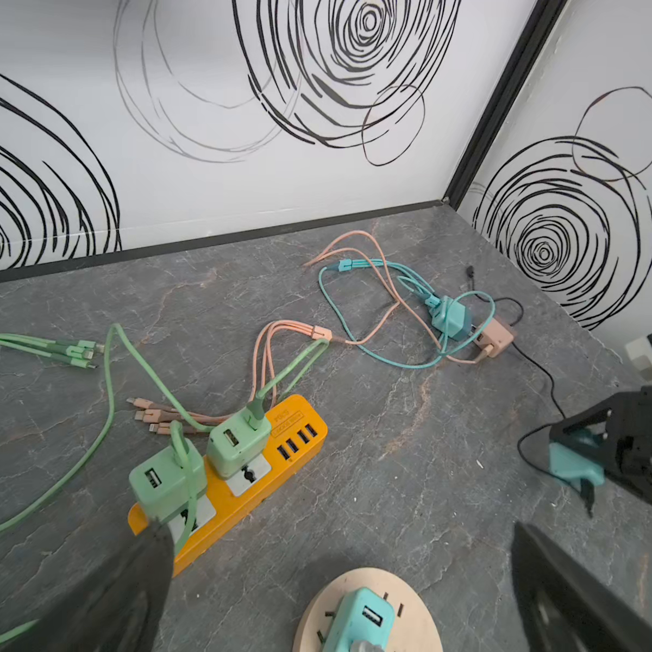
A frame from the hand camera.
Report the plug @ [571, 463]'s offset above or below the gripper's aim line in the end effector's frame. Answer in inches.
6.9 in down
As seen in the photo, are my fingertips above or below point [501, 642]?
above
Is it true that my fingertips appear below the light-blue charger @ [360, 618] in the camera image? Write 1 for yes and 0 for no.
0
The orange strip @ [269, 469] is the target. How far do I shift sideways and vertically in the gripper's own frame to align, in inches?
2.2 in left, 5.4 in down
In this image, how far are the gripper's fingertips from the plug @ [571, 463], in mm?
345 mm
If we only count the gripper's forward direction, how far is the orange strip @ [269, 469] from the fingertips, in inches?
6.1 in
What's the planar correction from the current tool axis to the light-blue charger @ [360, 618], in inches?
0.5 in right, 5.8 in down
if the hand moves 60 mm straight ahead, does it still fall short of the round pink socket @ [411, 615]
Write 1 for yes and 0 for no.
1
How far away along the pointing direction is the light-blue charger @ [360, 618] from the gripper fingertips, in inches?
2.3 in
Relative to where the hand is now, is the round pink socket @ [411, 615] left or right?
right
